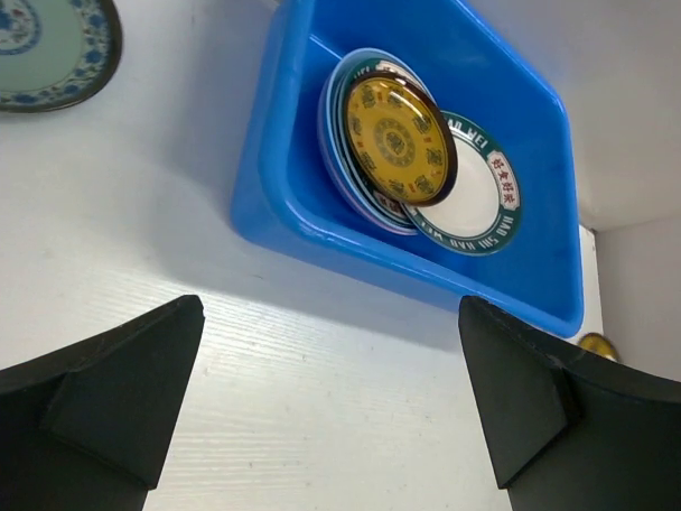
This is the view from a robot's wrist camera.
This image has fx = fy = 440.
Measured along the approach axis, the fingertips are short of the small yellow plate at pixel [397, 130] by 310 mm.
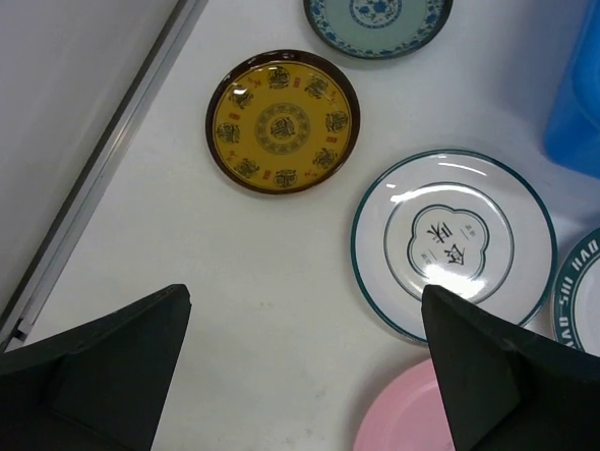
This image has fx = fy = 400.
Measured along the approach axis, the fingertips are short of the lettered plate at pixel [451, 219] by 172 mm.
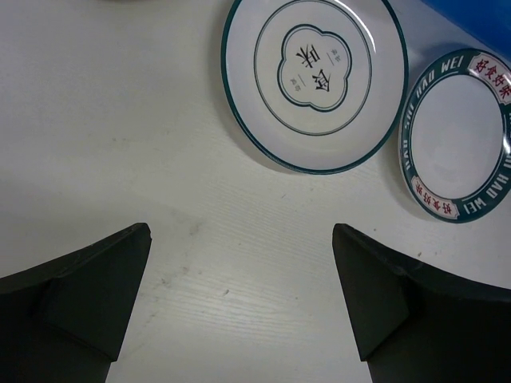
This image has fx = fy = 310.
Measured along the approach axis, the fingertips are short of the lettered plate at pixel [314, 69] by 183 mm.
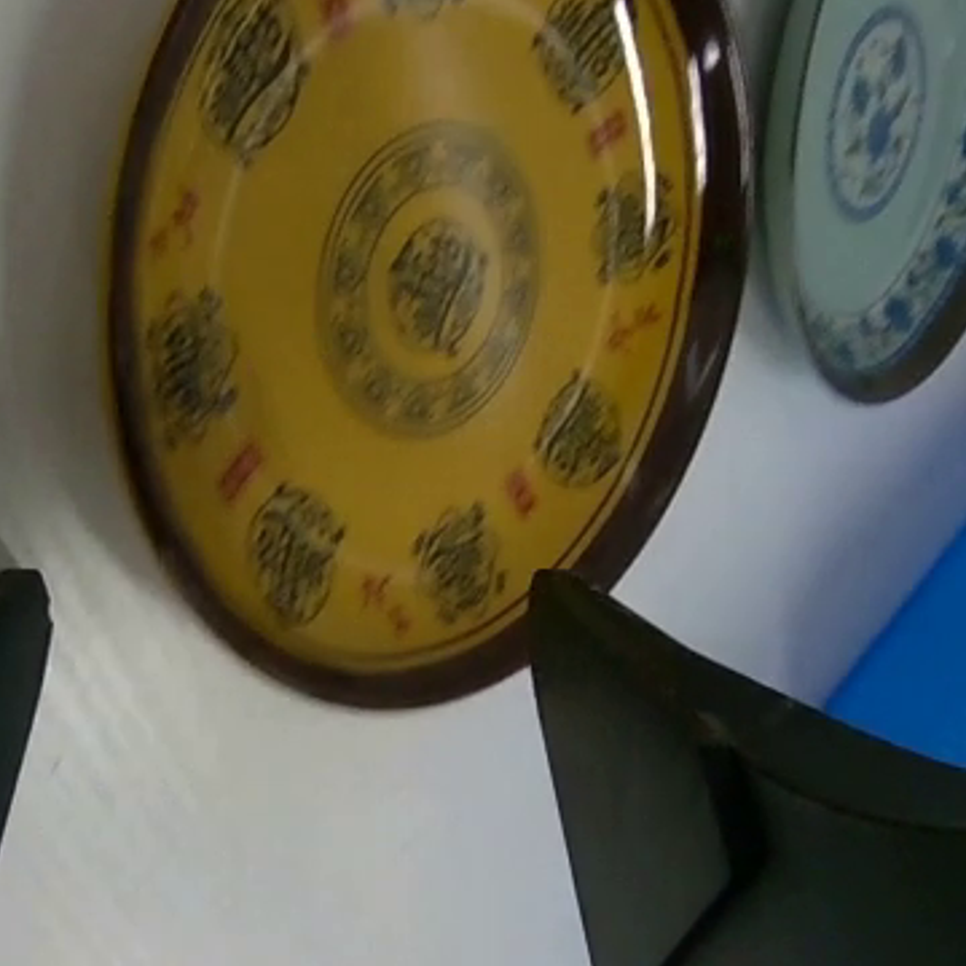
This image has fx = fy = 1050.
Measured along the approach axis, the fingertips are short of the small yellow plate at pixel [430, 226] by 66 mm.
